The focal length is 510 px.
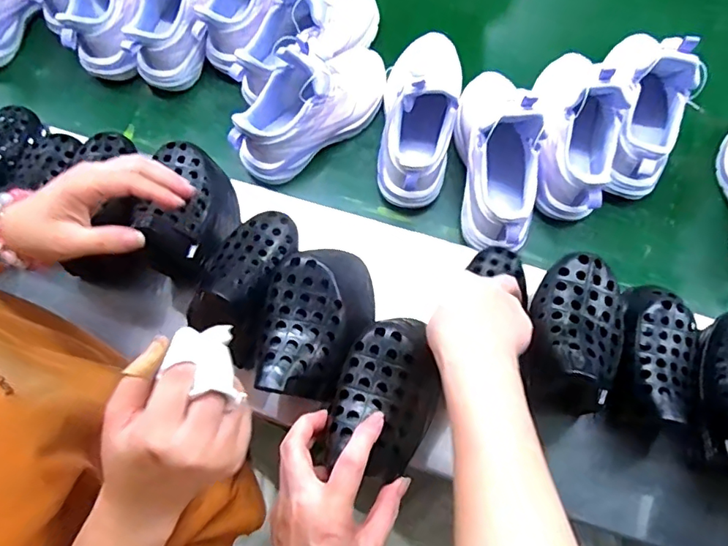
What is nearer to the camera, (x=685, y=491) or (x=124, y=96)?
(x=685, y=491)

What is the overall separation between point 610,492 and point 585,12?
0.597 meters

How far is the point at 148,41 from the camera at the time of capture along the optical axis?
1.827ft

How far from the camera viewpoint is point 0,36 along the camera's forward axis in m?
0.609

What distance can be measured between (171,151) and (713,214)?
24.11 inches

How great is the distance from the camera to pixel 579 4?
0.687m

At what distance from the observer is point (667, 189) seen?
0.607 meters

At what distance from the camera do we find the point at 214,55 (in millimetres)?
618

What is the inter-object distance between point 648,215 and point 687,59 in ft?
0.555

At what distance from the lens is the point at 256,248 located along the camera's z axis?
0.461 metres

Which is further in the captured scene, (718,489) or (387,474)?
(718,489)

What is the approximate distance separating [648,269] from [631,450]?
8.00 inches

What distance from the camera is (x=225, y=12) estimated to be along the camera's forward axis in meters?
0.603

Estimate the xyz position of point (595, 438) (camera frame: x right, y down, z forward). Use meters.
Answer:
(0.225, 0.160, 0.496)

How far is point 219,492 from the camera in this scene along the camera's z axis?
0.509 meters

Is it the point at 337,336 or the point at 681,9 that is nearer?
the point at 337,336

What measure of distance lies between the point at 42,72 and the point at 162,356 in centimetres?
55.6

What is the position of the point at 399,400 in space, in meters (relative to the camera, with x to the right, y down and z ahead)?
(0.027, 0.098, 0.392)

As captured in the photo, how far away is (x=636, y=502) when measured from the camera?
49.0 centimetres

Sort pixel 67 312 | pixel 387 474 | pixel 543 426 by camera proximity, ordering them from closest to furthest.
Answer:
pixel 387 474, pixel 543 426, pixel 67 312

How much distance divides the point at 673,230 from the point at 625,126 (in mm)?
148

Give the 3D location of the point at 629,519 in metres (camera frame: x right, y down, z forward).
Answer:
(0.252, 0.234, 0.487)

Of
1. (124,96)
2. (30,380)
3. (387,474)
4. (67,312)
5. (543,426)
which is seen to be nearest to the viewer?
(30,380)
